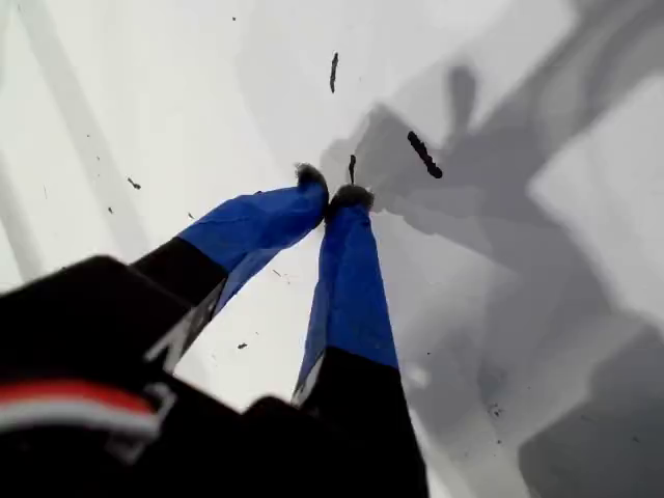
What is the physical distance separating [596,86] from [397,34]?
2.16 inches

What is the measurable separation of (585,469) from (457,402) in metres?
0.042

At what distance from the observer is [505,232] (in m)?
0.144

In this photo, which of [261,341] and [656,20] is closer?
[656,20]

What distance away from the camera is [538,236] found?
139 millimetres

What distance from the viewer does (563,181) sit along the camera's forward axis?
0.130 metres

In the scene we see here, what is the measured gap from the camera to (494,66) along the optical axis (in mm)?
131

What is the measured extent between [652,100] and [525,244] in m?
0.046

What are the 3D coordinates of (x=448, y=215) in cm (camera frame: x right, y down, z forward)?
(3.6, -1.0, 15.4)

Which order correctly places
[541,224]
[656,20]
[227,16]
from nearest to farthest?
1. [656,20]
2. [541,224]
3. [227,16]

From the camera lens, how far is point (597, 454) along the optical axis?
0.490ft

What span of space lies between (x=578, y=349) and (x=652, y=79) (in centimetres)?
7.2

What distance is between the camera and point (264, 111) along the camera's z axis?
185 millimetres

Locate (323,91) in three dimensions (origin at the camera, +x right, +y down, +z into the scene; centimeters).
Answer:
(-0.2, -5.1, 16.7)

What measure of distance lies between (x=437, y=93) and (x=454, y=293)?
2.42 inches

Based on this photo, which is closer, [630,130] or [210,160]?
[630,130]

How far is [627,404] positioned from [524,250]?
0.162ft

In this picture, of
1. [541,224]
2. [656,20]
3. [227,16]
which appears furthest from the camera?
[227,16]

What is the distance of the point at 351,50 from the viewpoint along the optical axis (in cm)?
15.5

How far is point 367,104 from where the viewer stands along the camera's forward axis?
0.517ft

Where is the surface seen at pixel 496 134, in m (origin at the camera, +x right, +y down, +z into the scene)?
(0.045, -0.031, 0.136)

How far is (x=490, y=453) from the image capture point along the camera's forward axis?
173 millimetres

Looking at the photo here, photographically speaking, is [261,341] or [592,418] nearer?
[592,418]
